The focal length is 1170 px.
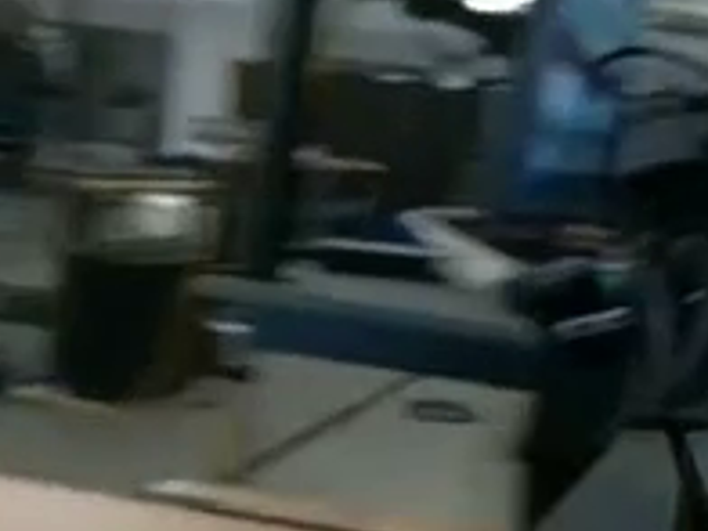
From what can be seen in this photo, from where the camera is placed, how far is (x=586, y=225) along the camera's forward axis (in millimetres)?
1198

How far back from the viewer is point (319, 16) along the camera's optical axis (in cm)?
121.2

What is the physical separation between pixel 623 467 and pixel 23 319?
5.061 meters

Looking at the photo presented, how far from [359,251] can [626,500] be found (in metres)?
1.327

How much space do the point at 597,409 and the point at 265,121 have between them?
1.496 ft

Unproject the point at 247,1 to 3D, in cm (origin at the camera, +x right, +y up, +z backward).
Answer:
(-40.1, 104.8, -482.4)

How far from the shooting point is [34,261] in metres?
5.091

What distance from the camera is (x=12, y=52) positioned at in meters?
4.586

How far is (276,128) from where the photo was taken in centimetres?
120.6

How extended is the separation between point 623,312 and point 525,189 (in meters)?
0.560

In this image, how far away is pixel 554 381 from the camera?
41.65 inches

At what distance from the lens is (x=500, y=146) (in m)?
1.117

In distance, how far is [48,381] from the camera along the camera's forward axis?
4.461 meters

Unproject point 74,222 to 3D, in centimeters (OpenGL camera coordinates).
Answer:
(-104.8, 16.5, -479.0)

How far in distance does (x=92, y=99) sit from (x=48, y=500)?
4.573m

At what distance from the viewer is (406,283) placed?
1.305 meters

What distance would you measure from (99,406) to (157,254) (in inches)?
22.18

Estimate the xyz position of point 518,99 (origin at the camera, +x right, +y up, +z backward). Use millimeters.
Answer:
(157, 157, -1104)
